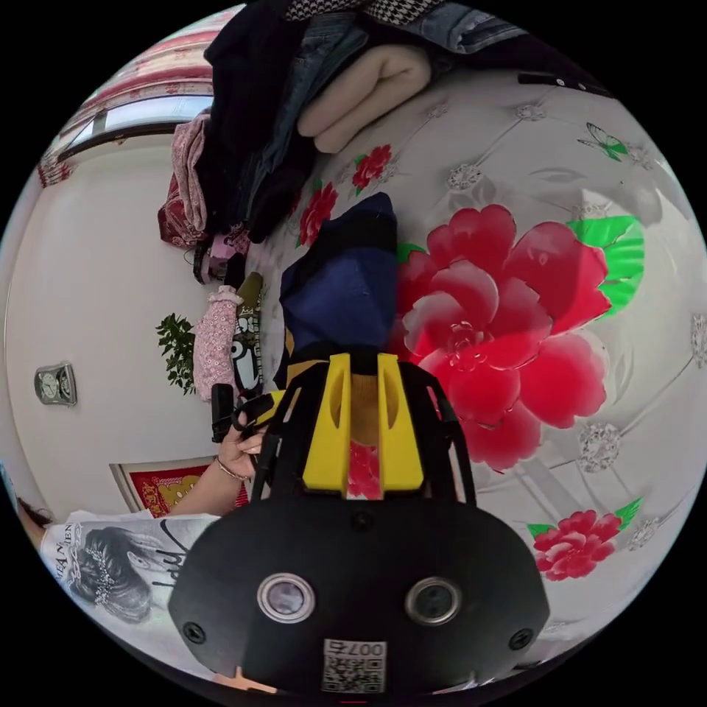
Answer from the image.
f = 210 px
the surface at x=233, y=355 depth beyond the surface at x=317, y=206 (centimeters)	19.1
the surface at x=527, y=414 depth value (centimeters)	10.4
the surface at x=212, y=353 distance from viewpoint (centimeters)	47.5
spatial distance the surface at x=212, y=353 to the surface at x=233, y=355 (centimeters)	5.9
